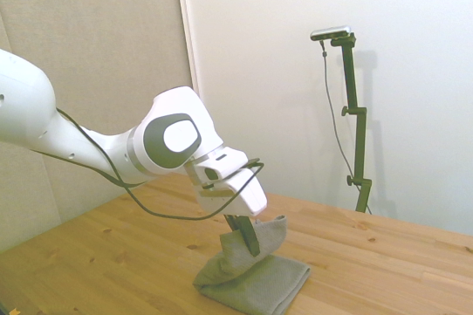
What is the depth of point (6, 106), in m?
0.390
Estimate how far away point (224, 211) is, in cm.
64.7
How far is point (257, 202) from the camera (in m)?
0.564
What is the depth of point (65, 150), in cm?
53.5
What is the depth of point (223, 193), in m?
0.621
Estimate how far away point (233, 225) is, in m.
0.662
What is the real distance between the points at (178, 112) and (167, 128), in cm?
4.9
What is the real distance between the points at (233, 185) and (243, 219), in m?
0.109
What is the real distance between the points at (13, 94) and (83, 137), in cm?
17.7
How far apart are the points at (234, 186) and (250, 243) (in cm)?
15.2
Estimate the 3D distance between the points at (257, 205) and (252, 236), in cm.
11.6
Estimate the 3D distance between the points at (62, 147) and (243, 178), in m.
0.287
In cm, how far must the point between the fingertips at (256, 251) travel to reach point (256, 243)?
2.1
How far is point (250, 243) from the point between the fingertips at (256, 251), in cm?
2.9
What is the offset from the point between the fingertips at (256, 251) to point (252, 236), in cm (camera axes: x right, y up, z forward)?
-0.8, 3.2, -1.3
